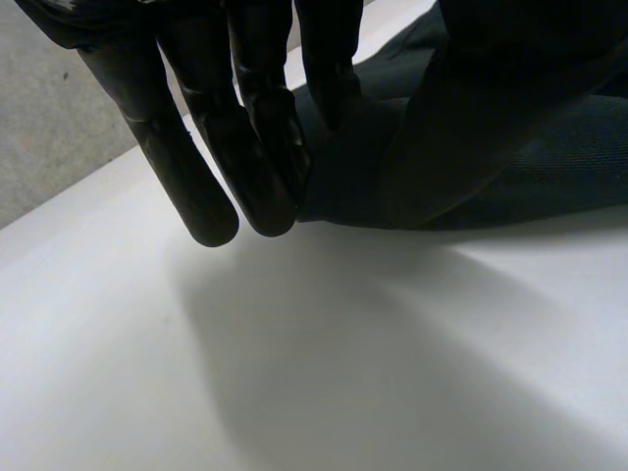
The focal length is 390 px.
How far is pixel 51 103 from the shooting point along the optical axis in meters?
0.428

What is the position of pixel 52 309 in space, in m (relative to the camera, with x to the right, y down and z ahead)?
(-0.147, 0.040, 0.214)

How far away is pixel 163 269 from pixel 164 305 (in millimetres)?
31

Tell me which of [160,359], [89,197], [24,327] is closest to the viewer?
[160,359]

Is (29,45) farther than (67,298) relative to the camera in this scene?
Yes

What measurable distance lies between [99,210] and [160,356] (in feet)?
0.764

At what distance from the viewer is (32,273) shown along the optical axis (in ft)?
0.908

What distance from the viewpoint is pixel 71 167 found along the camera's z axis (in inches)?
18.04

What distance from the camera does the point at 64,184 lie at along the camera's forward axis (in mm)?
461

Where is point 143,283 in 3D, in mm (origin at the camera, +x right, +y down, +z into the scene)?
(-86, 22, 194)

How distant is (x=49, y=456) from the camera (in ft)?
0.422

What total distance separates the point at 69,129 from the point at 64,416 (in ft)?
1.341

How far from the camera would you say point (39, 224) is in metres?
0.379

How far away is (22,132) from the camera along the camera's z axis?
16.67 inches

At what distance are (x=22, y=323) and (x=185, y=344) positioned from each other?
13.9 centimetres

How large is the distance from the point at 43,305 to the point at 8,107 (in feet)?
1.019

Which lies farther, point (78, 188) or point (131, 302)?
point (78, 188)

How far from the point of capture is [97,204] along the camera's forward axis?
1.128 feet

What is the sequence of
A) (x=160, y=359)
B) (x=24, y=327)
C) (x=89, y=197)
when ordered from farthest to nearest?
(x=89, y=197) → (x=24, y=327) → (x=160, y=359)

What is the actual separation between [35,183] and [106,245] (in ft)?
0.906

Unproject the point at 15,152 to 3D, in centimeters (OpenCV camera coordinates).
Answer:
(-33.5, -9.6, 42.6)

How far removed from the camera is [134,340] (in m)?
0.159

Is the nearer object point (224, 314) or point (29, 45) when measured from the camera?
point (224, 314)
